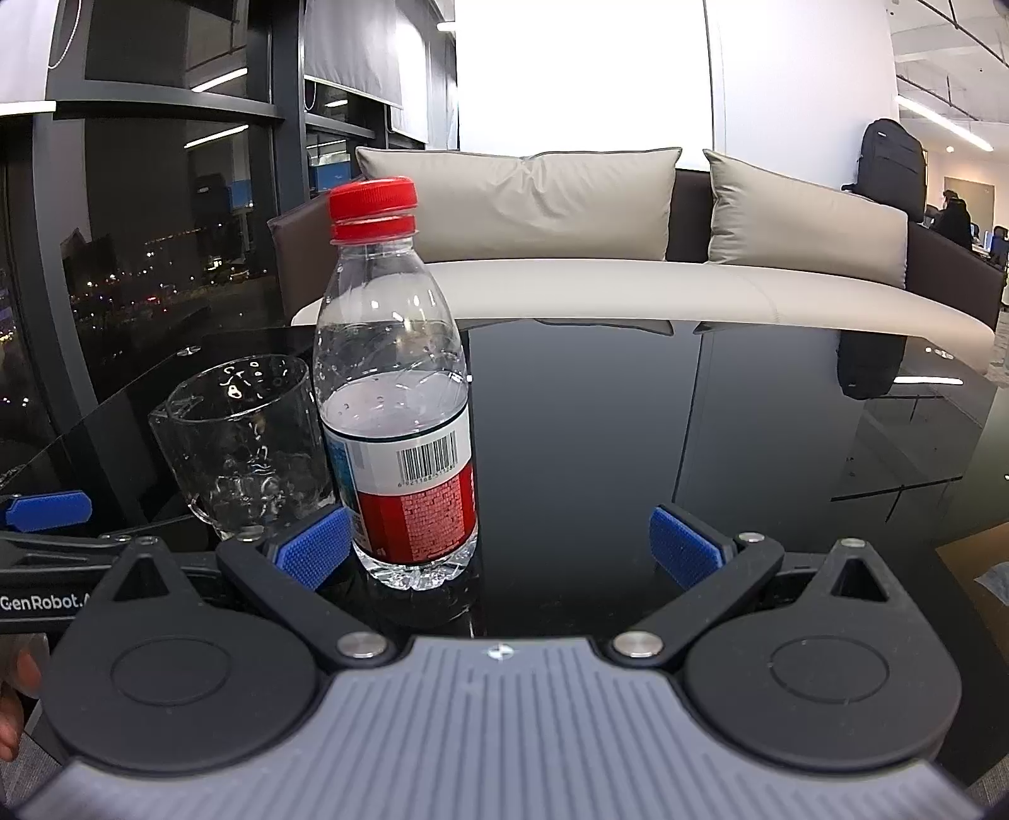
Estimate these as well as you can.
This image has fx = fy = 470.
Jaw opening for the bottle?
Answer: 6.5 centimeters
